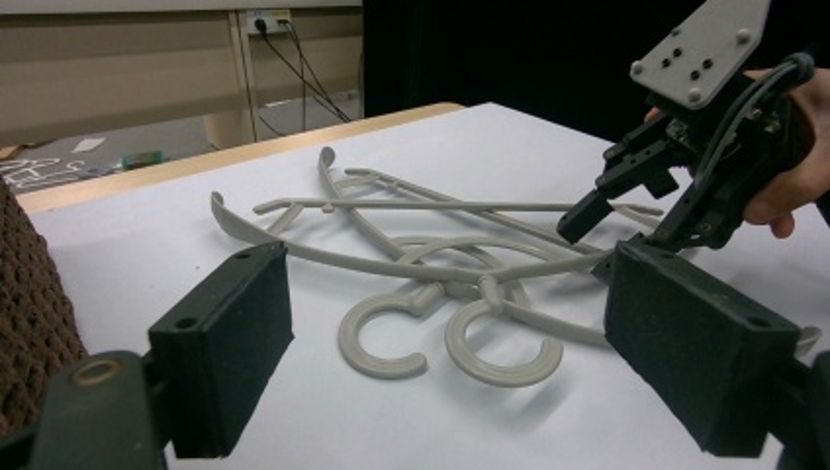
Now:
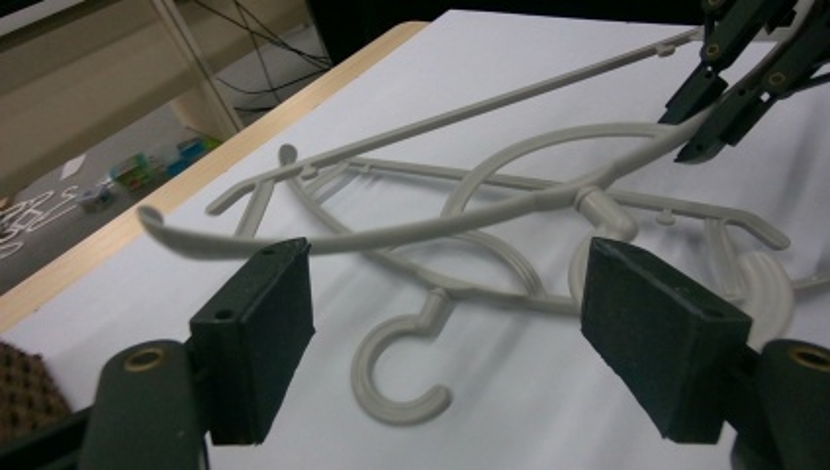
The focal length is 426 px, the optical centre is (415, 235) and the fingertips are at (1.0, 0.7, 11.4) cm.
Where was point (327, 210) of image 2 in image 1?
[350, 206]
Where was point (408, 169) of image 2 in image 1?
[429, 194]
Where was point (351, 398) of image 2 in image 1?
[335, 348]
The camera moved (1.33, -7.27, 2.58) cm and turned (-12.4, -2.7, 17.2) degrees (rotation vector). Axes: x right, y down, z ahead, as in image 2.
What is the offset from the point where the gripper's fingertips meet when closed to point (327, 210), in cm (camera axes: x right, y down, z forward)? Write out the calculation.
In image 1: (350, 206)
Lens distortion: small
With the camera's turn undone = (350, 206) rotated by (12.4, 2.7, -17.2) degrees = (349, 131)
Disparity in y = 131 - 210 = -79 px
Pixels from centre = 131 - 235 = -104 px
Depth = (focal length * move down - pixels from centre * move ahead) / disparity = (426 * (-7.27) - (-104) * 2.58) / (-79) = (-3097.02 - (-268.32)) / (-79) = -2828.7 / (-79) = 35.8 cm
Right of the camera = (x - centre x) * depth / focal length = (327 - 415) * 35.8 / 426 = -7.4 cm
Down from the camera = (y - centre y) * depth / focal length = (210 - 235) * 35.8 / 426 = -2.1 cm
Offset = (right, down, depth) - fingertips = (-7.4, -2.1, 35.8) - (1.0, 0.7, 11.4) = (-8.4, -2.8, 24.4) cm
Between the fingers? no
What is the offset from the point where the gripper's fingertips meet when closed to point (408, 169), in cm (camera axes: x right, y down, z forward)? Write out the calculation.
In image 1: (429, 194)
Lens distortion: small
With the camera's turn undone = (429, 194) rotated by (12.4, 2.7, -17.2) degrees = (422, 93)
Disparity in y = 93 - 169 = -76 px
Pixels from centre = 93 - 235 = -142 px
Depth = (focal length * move down - pixels from centre * move ahead) / disparity = (426 * (-7.27) - (-142) * 2.58) / (-76) = (-3097.02 - (-366.36)) / (-76) = -2730.66 / (-76) = 35.9 cm
Right of the camera = (x - centre x) * depth / focal length = (408 - 415) * 35.9 / 426 = -0.6 cm
Down from the camera = (y - centre y) * depth / focal length = (169 - 235) * 35.9 / 426 = -5.6 cm
Offset = (right, down, depth) - fingertips = (-0.6, -5.6, 35.9) - (1.0, 0.7, 11.4) = (-1.6, -6.3, 24.5) cm
Between the fingers? no
